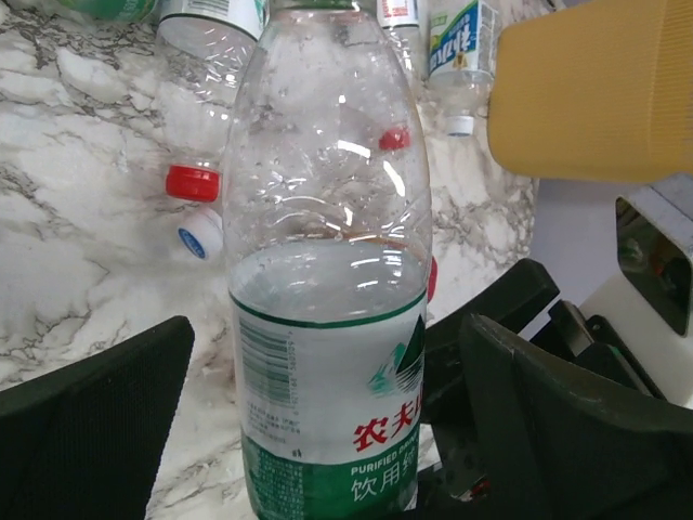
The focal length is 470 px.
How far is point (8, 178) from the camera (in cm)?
25.1
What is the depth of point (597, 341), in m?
0.19
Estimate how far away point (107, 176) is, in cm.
28.9
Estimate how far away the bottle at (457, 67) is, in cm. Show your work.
True size ≈ 6.9 cm
Edges: (429, 67), (494, 68)
Size in pixels = √((494 - 429)² + (68 - 67)²) = 65 px
Distance from the camera = focal length · true size / size in pixels = 470 · 6.9 / 65 = 49.9 cm
